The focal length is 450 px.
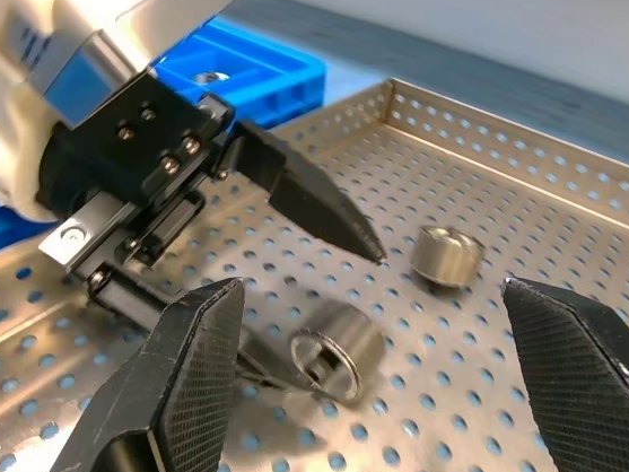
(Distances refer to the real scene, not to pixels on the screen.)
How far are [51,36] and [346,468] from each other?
0.165 meters

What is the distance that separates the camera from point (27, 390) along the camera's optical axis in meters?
0.176

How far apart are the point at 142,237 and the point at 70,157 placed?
0.034 metres

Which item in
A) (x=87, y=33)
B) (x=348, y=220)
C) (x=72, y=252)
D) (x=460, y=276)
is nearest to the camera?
(x=87, y=33)

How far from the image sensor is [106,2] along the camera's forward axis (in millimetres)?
91

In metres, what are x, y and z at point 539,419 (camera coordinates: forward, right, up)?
(0.085, 0.044, -0.036)

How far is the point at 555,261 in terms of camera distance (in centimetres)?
27.3

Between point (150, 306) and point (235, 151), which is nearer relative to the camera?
point (150, 306)

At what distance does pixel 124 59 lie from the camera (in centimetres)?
9.4

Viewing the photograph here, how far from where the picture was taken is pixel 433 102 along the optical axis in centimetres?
36.1

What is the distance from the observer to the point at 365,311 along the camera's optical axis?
227 millimetres

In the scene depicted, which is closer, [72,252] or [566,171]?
[72,252]

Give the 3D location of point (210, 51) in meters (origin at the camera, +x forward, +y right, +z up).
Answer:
(0.372, -0.086, 0.153)

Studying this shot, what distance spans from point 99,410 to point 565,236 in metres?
0.305

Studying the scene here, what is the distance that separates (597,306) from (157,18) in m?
0.105

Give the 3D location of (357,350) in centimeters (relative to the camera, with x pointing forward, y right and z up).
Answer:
(17.0, 1.6, -4.4)

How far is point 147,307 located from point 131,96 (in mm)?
69

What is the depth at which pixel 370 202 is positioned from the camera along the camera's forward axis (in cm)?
30.1

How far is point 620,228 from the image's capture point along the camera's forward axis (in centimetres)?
30.7

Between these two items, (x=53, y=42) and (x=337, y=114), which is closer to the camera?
(x=53, y=42)

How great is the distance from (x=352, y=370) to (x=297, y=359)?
0.026 m

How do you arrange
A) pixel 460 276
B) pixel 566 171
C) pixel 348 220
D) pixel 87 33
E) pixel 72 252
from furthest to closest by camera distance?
pixel 566 171 > pixel 460 276 > pixel 348 220 > pixel 72 252 > pixel 87 33

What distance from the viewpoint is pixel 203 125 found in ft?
0.505
